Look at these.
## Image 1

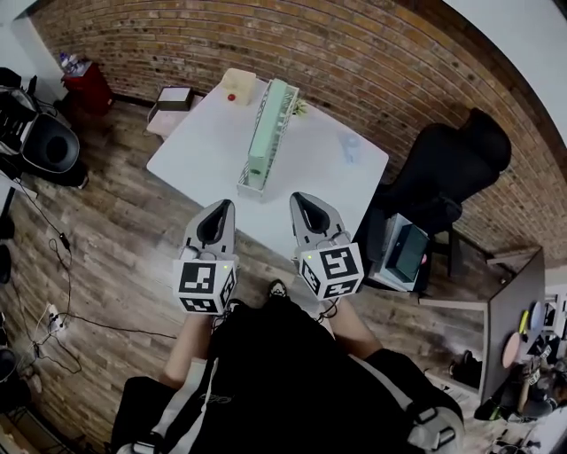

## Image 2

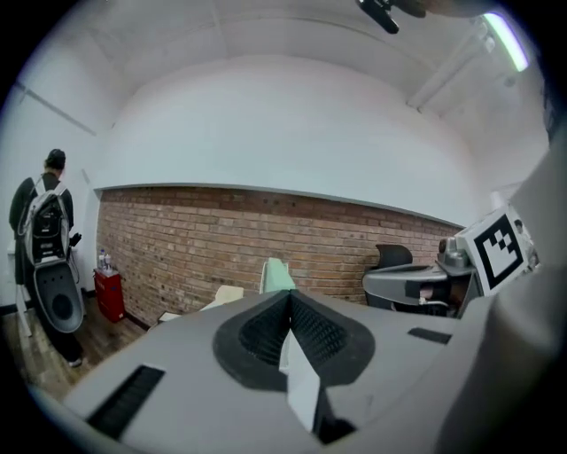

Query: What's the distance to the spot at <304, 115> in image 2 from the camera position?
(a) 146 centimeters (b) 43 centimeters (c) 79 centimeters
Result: c
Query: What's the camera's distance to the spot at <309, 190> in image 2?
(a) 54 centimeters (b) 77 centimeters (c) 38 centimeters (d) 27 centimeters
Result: b
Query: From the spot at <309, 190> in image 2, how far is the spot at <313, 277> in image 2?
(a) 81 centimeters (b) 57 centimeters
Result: b
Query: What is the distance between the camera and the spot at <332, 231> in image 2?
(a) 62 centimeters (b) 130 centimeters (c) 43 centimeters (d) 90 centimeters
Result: d
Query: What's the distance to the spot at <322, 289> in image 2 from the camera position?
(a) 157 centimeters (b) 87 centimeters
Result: b
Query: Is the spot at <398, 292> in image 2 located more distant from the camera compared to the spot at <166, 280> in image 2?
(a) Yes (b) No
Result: b
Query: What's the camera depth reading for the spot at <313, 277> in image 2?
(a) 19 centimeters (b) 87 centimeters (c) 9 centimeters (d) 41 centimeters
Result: b
